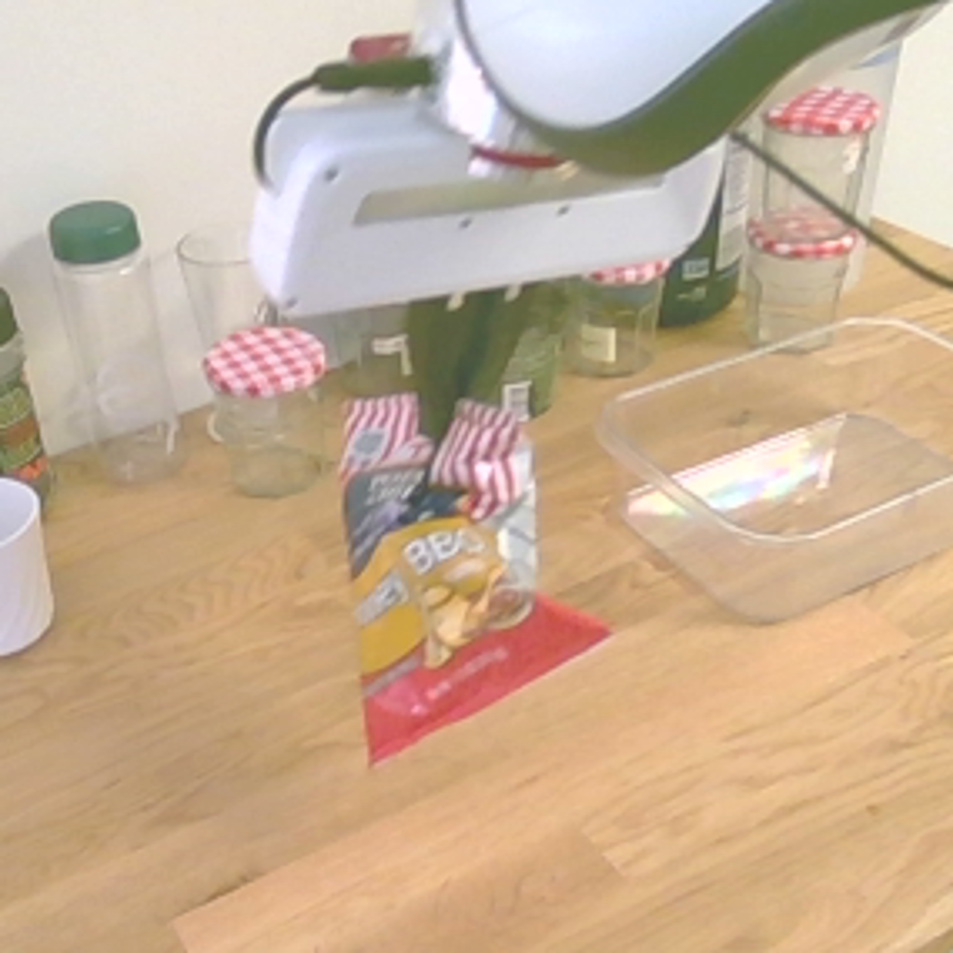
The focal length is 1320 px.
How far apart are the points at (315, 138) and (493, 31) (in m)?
0.141
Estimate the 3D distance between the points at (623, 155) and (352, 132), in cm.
15.4
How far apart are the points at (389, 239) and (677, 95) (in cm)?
19.5
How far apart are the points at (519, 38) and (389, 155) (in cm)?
14.7
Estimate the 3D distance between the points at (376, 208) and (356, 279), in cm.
3.0
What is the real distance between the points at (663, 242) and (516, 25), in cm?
25.0
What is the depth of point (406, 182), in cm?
49.7
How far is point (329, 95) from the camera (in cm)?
47.1
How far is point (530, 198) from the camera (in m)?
0.530
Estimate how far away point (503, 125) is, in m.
0.474
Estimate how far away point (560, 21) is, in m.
0.331
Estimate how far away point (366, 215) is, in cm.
50.3
